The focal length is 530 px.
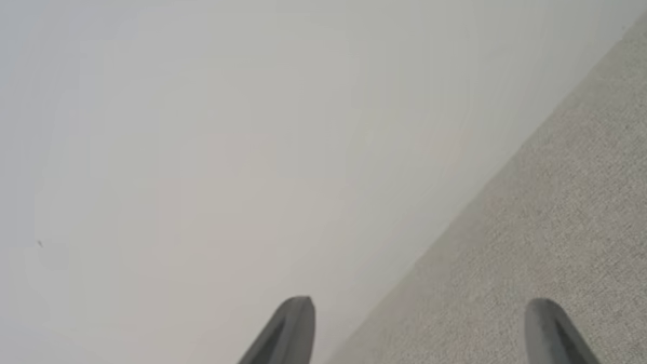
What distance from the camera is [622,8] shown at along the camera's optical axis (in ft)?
1.640

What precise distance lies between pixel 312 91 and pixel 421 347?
33.1 centimetres

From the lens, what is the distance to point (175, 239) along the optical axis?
69.3 cm

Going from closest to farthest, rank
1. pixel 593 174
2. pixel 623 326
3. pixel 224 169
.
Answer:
pixel 623 326 < pixel 593 174 < pixel 224 169

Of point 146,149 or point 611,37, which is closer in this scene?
point 611,37

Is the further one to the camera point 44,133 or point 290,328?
point 44,133

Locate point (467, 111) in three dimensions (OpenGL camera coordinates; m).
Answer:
(0.156, 0.076, -0.571)

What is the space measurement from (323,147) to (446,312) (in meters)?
0.316

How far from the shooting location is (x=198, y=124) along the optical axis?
2.049 feet

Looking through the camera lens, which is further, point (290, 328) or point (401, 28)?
point (401, 28)

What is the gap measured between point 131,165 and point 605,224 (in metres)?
0.547

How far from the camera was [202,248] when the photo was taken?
693 millimetres

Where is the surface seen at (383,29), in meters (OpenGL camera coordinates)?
(0.063, 0.153, -0.549)

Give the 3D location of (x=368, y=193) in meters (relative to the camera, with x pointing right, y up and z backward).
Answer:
(0.055, -0.014, -0.630)

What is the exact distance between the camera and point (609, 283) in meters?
0.213

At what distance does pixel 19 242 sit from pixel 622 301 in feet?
2.358

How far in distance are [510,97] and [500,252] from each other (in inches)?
11.46

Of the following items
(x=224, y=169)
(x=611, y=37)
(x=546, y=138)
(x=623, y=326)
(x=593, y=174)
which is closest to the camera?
(x=623, y=326)

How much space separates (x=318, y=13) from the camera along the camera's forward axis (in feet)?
1.816

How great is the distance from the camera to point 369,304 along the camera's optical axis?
0.694 meters

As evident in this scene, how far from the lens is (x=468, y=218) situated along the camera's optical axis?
1.302 feet

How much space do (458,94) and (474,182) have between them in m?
0.105

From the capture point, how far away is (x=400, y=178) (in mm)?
617
